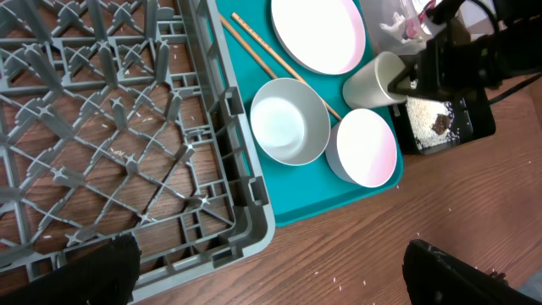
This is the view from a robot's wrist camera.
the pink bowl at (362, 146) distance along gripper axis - 34.7 cm
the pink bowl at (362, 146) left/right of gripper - right
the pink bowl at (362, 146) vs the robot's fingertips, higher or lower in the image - higher
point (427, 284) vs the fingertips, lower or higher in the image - lower
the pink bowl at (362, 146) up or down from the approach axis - down
